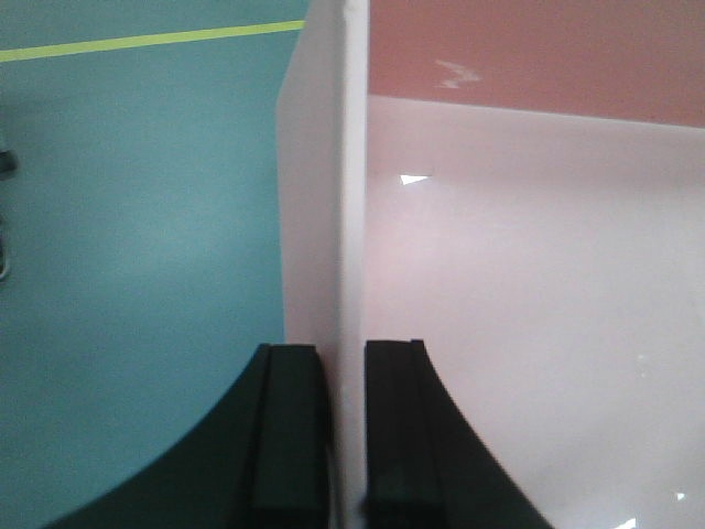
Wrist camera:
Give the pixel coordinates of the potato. I can't tell, because I don't see any potato.
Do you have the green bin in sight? No.
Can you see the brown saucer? No.
